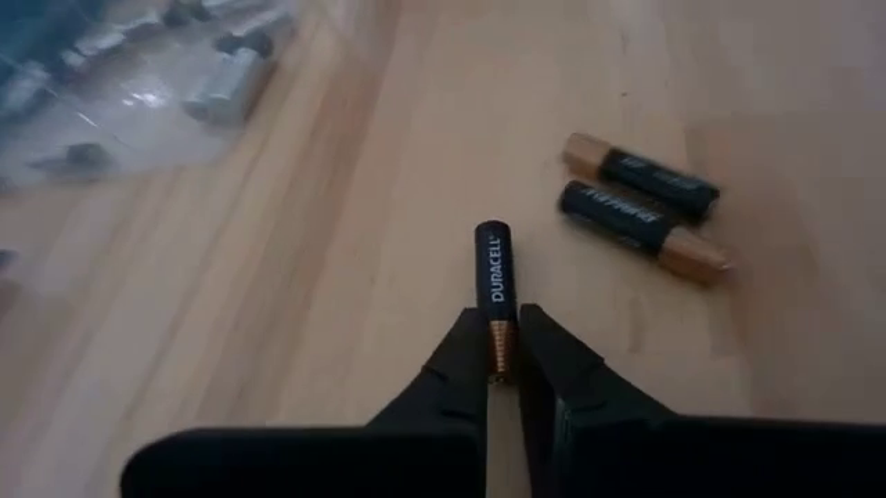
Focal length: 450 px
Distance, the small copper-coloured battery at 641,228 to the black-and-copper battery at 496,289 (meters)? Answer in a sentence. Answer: The actual distance between the small copper-coloured battery at 641,228 and the black-and-copper battery at 496,289 is close to 0.039 meters.
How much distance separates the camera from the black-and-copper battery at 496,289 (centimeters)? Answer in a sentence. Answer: The camera sees the black-and-copper battery at 496,289 at a depth of 10.8 centimeters.
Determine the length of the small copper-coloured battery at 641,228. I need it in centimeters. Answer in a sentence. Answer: The longest side of the small copper-coloured battery at 641,228 is approximately 4.2 centimeters.
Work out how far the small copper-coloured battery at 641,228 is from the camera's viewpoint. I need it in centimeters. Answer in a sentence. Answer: Relative to the camera, the small copper-coloured battery at 641,228 sits at a depth of 11.0 centimeters.
